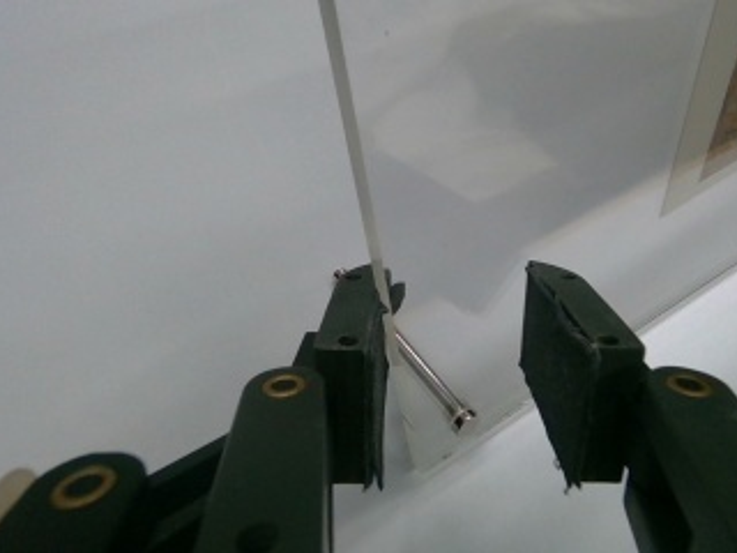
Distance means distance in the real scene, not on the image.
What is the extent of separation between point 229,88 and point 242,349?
0.428 ft

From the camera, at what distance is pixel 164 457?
141 mm

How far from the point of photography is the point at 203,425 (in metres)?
0.15

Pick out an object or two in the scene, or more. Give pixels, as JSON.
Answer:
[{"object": "metal pin", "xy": [424, 376]}]

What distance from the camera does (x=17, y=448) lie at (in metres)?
0.14

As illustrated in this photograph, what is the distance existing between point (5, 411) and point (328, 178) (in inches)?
4.98

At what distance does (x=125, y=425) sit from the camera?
0.480 ft

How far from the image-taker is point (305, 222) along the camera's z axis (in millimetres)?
187

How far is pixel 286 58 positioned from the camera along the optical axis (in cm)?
24.2

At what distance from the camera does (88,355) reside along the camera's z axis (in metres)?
0.16

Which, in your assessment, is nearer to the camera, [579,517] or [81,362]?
[579,517]

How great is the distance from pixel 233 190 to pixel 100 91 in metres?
0.09

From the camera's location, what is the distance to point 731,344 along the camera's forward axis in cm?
15.8

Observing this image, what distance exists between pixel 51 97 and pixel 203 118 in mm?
69

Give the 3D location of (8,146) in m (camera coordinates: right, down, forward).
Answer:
(-0.144, -0.052, 0.211)

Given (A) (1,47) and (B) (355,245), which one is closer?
(B) (355,245)

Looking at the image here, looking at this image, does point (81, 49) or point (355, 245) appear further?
point (81, 49)

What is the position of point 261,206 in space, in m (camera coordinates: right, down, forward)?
(-0.040, -0.026, 0.191)
